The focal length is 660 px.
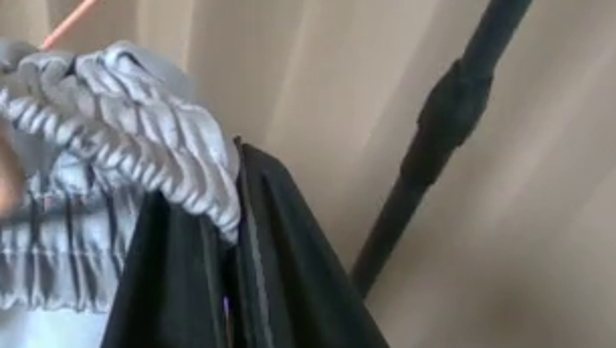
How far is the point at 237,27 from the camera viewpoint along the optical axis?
2.334 feet

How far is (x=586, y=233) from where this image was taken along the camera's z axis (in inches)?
33.94

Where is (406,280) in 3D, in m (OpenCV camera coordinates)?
(0.139, 0.156, 0.999)

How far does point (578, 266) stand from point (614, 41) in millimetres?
347

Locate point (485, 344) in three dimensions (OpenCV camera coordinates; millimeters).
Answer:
(270, 268, 1091)

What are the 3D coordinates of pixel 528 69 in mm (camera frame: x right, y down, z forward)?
(209, -100, 699)

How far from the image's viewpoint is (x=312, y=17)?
68.8cm

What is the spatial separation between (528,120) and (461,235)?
210 millimetres

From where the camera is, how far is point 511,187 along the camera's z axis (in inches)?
32.38

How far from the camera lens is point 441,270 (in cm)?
96.7

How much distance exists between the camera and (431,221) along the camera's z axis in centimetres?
88.8

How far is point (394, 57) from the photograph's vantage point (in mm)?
718

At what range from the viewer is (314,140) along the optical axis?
0.826m

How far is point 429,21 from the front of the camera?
26.73 inches
